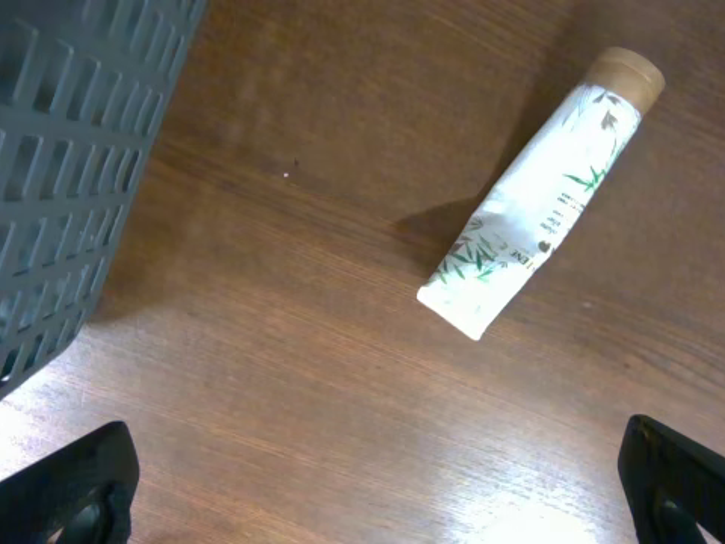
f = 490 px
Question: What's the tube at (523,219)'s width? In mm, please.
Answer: 58

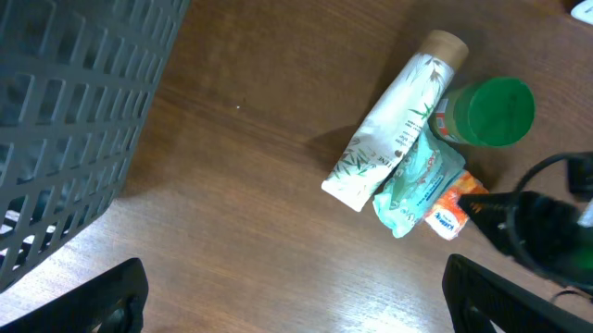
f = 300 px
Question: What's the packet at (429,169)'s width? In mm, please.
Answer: 56

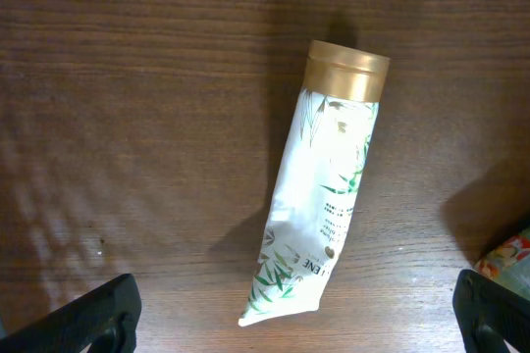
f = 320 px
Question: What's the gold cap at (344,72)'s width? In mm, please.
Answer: 25

